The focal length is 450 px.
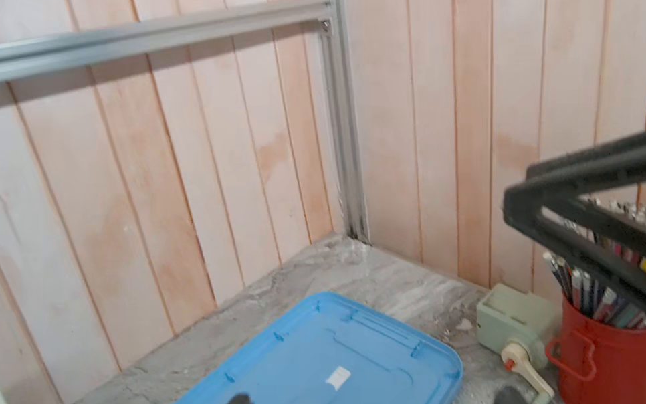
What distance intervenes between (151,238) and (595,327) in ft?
1.69

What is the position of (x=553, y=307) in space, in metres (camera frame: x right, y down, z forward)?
(0.262, 0.111, 0.494)

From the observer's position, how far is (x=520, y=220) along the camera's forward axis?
0.593ft

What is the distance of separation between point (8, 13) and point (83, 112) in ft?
0.36

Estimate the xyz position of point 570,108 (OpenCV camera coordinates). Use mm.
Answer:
(304, -107, 514)

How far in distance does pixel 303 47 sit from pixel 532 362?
1.706 ft

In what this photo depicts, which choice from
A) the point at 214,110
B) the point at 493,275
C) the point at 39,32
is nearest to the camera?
the point at 39,32

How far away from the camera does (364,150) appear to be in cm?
78.3

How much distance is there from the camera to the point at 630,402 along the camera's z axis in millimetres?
405

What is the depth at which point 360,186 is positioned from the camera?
0.81 meters

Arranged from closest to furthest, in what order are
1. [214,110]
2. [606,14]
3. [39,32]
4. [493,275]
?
[606,14] → [39,32] → [214,110] → [493,275]

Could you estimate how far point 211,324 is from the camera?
666mm

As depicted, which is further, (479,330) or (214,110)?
(214,110)

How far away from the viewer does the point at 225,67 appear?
630 mm

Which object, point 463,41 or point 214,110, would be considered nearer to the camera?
point 463,41

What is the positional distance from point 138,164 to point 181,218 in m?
0.09

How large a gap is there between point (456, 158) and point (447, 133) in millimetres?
39

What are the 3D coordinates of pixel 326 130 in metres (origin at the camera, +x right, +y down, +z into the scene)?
(0.009, -0.118, 0.779)

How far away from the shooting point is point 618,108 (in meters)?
0.48

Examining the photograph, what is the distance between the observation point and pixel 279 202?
742mm

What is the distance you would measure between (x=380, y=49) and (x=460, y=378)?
0.45 metres

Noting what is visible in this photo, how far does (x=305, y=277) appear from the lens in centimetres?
71.8

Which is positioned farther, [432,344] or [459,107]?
[459,107]
